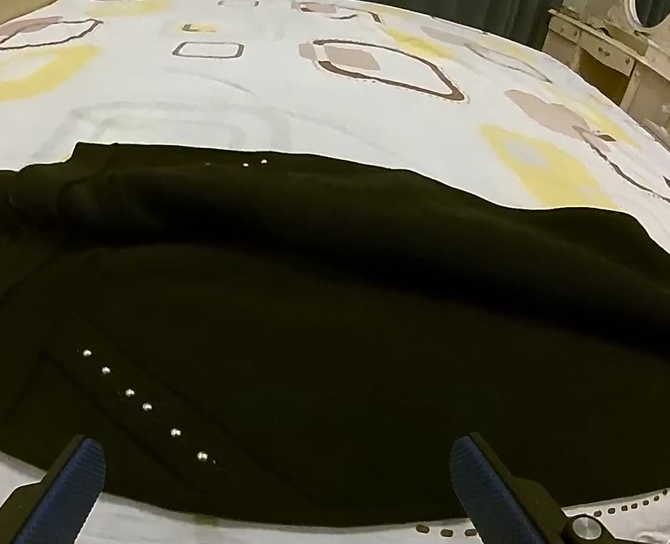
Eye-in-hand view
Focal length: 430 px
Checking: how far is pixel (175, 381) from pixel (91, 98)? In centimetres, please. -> 41.0cm
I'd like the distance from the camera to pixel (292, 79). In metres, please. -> 0.534m
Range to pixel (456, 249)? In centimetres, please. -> 25.9cm
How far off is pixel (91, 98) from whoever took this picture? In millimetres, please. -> 422mm
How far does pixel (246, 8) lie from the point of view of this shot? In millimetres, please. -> 945mm
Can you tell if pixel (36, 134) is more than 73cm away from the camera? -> no
